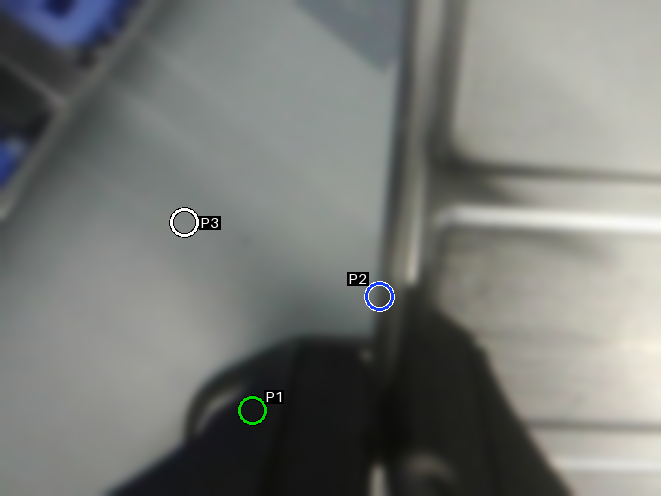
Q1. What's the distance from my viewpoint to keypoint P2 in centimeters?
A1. approx. 11.9 centimeters

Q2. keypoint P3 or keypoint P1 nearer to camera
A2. keypoint P1

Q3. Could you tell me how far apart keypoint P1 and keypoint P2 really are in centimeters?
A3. approx. 3.5 centimeters

